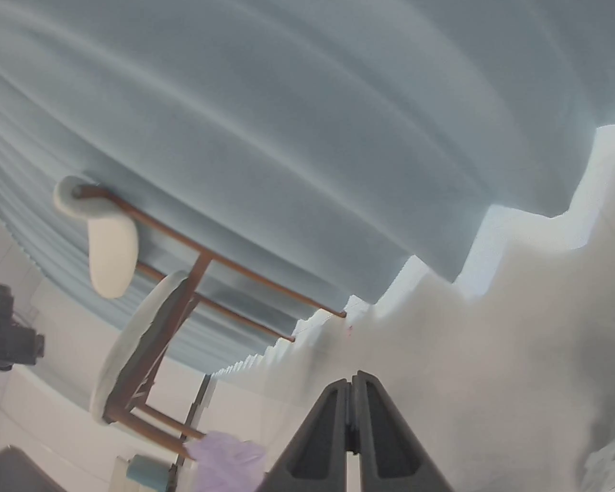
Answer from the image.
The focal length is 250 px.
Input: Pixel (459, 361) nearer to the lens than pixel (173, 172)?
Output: yes
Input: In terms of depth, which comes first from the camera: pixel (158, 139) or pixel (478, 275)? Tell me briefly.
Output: pixel (478, 275)
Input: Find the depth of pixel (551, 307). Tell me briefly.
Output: Looks like 7 inches.
